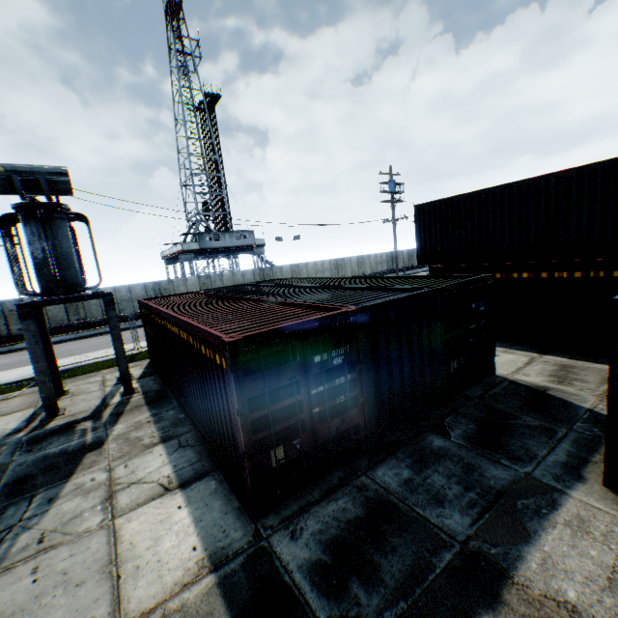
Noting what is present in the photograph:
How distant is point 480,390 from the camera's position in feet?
27.5

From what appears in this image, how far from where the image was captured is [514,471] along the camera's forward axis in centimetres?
539

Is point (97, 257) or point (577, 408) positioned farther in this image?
point (97, 257)

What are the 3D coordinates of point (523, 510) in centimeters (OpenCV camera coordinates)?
(322, 301, 462)

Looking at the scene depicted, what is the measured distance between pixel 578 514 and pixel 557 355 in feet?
23.5

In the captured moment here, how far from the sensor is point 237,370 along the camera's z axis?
4629 mm

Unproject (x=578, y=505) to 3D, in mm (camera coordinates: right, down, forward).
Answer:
(4019, 2926, 4602)

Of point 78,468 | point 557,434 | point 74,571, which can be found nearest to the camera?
point 74,571

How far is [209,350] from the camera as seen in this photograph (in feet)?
18.6

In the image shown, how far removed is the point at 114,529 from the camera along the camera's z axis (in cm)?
513

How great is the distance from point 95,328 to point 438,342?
28.9 m

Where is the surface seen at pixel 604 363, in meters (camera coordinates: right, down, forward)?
(8.76, 1.61, 9.14)

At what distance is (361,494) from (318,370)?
2215mm

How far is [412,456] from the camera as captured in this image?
609cm

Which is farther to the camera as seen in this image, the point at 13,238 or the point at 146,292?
the point at 146,292

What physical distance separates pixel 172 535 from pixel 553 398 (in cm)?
871

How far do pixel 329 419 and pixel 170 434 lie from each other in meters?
4.67

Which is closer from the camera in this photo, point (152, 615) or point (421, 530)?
point (152, 615)

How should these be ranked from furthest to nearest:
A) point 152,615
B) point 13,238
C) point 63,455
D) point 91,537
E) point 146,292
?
1. point 146,292
2. point 13,238
3. point 63,455
4. point 91,537
5. point 152,615

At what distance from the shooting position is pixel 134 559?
4547 millimetres

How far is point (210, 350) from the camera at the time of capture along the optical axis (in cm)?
566

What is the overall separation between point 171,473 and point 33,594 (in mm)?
2417

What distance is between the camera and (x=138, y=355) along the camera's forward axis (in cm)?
1591
